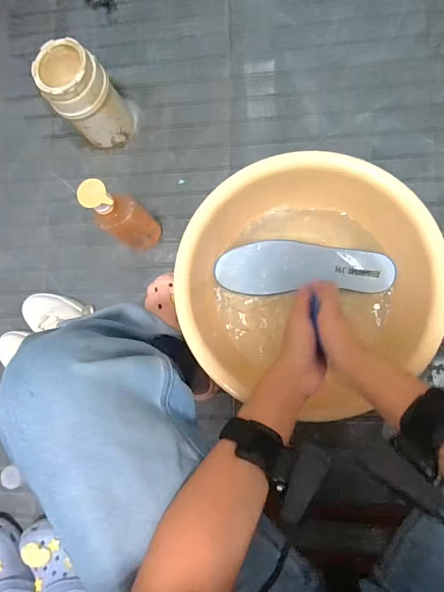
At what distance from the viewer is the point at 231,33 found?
2.567 feet

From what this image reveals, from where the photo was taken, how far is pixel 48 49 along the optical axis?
636 mm

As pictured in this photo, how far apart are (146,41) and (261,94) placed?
27.9cm

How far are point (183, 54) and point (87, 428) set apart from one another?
2.598 ft

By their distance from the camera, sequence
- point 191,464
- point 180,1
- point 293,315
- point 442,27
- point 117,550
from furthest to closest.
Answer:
point 180,1
point 442,27
point 293,315
point 191,464
point 117,550

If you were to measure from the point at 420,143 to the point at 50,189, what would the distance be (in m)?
0.75

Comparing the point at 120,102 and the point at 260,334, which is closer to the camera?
the point at 260,334

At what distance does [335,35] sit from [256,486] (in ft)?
2.73

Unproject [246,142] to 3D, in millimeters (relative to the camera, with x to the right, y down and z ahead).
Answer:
(49, -310, 760)

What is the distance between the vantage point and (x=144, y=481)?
0.31m

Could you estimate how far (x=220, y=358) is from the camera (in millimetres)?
495

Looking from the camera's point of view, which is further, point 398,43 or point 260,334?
point 398,43

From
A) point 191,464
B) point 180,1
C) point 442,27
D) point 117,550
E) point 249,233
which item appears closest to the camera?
point 117,550

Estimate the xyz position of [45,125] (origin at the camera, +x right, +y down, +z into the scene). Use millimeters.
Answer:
(-378, -366, 809)

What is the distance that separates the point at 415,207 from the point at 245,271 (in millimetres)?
225

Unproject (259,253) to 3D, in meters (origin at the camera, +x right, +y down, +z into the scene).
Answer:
(0.053, -0.061, 0.534)

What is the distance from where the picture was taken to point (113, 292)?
0.78 metres

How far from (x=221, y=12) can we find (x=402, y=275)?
0.68 meters

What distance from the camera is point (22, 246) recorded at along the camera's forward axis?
798 mm

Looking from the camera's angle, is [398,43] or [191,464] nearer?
[191,464]

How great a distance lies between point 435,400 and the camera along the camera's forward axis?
310 mm

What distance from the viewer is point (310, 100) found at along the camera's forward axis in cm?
75.0

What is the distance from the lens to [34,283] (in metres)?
0.78
